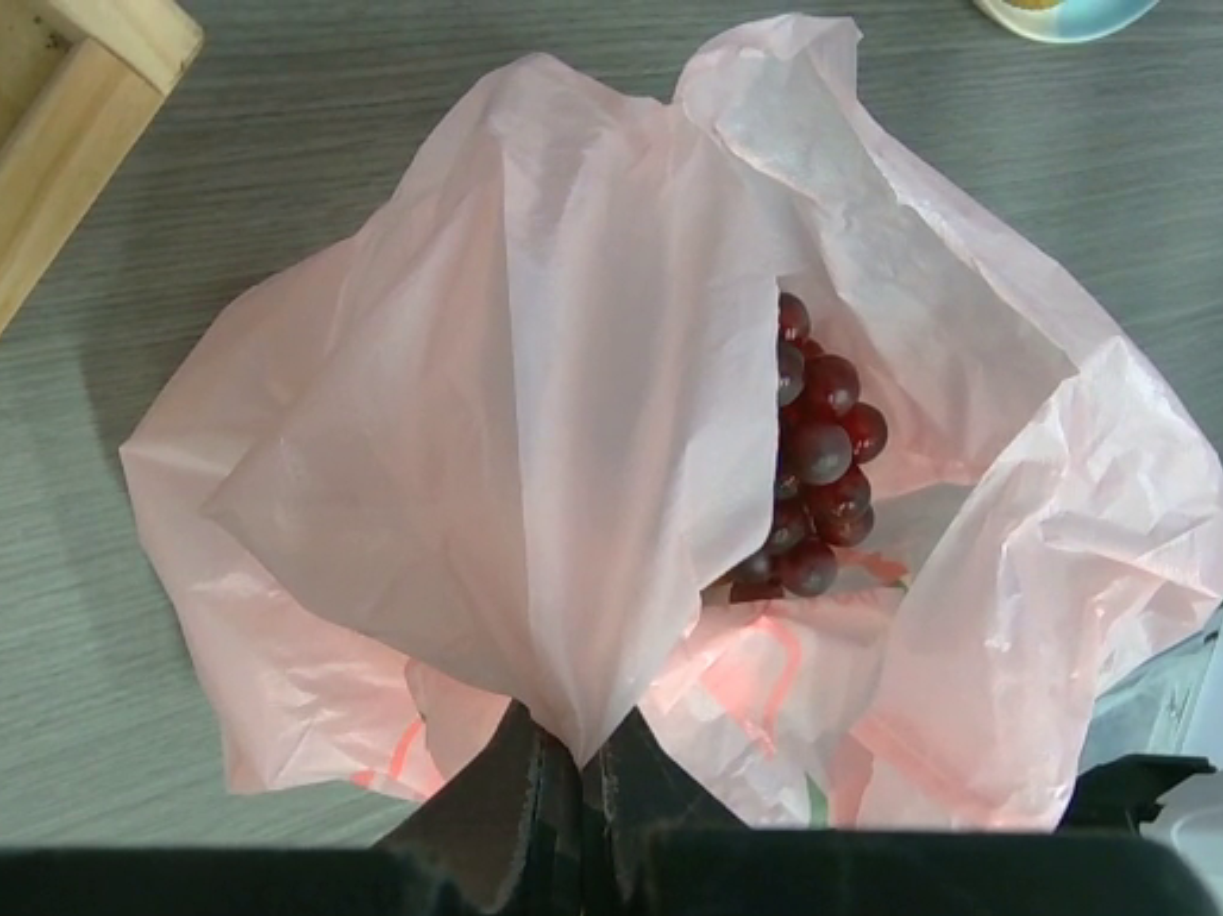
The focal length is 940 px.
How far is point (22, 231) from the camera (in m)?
0.189
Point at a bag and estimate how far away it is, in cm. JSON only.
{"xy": [453, 474], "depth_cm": 13.8}
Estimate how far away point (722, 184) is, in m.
0.148
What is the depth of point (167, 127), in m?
0.239
